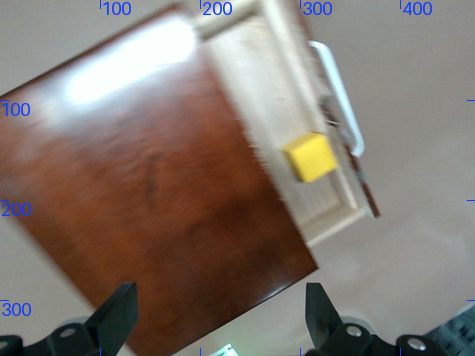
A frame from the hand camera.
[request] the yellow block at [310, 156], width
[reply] 60 millimeters
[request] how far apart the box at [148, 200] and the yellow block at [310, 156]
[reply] 214 millimeters
